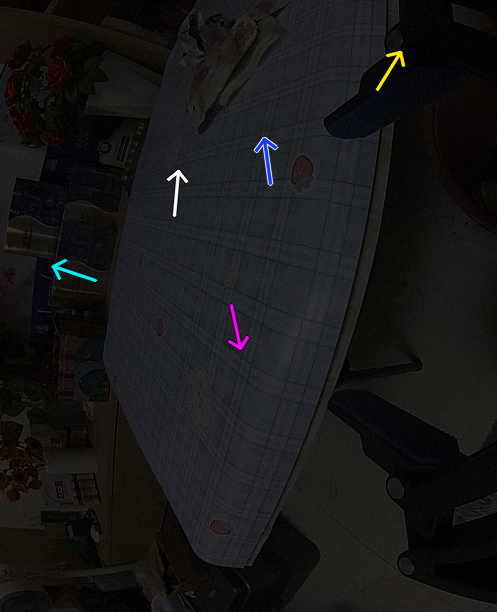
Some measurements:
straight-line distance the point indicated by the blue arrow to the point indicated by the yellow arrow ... 23 cm
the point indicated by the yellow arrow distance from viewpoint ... 6 cm
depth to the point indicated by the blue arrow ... 27 cm
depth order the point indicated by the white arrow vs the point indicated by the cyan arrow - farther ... the point indicated by the cyan arrow
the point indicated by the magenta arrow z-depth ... 28 cm
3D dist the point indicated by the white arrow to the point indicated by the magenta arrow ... 30 cm
